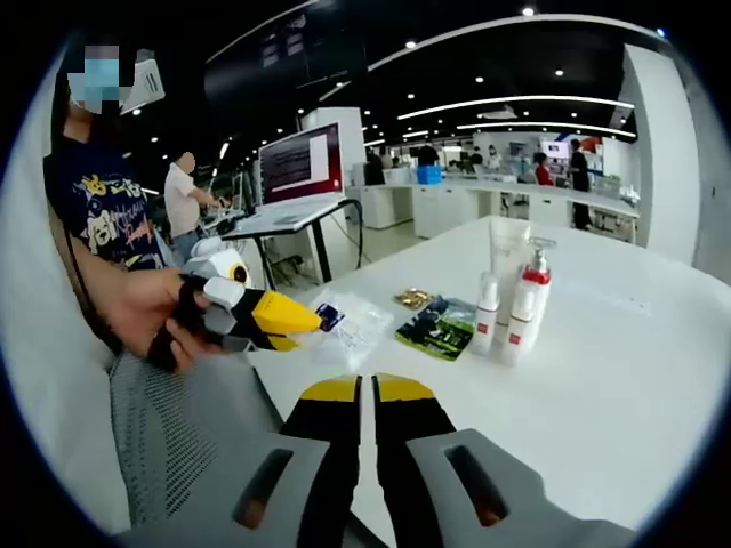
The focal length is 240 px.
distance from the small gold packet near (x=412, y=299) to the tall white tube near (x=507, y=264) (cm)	22.8
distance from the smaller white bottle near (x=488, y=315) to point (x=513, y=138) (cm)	591.4
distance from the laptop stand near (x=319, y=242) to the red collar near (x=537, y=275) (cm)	75.5
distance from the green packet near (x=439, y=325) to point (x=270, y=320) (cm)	29.5
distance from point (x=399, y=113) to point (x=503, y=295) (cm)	584.5
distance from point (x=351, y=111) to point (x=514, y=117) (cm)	388.8
